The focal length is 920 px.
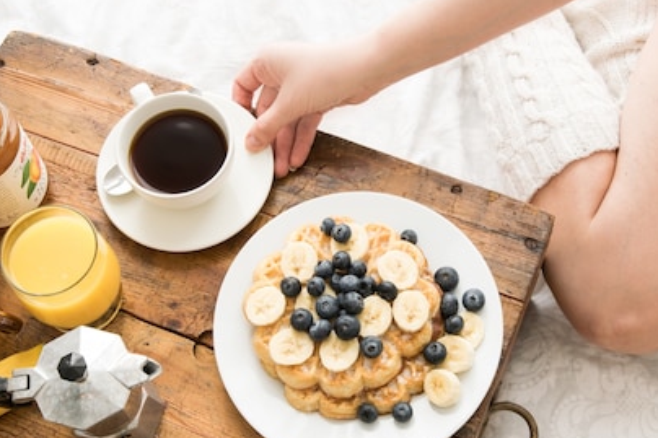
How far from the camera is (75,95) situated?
4.17ft

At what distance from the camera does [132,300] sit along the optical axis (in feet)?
3.76

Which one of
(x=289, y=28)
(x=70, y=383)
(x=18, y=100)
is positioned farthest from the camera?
(x=289, y=28)

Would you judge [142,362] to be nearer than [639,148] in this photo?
Yes

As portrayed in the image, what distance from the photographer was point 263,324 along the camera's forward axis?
3.51 ft

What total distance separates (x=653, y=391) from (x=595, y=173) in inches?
13.9

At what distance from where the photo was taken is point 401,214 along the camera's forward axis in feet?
3.73

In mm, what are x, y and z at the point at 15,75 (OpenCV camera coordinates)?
(-434, -199, 1288)

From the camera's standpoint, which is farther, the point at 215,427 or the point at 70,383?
the point at 215,427

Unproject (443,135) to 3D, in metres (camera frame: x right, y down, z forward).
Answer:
(0.19, -0.14, 1.54)

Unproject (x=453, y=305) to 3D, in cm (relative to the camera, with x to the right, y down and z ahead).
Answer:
(15, 10, 107)

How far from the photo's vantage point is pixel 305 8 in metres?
1.64

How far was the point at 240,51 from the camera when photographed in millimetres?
1627

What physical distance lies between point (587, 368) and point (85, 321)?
0.74 metres

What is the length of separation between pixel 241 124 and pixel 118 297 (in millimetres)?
275

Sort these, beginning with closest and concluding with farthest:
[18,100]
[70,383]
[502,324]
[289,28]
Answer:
[70,383], [502,324], [18,100], [289,28]

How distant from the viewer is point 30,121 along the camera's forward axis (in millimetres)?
1261

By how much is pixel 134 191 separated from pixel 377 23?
25.2 inches

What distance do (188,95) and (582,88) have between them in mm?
580

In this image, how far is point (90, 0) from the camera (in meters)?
1.68

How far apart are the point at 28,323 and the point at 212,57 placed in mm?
663

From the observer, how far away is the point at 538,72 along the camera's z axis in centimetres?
136
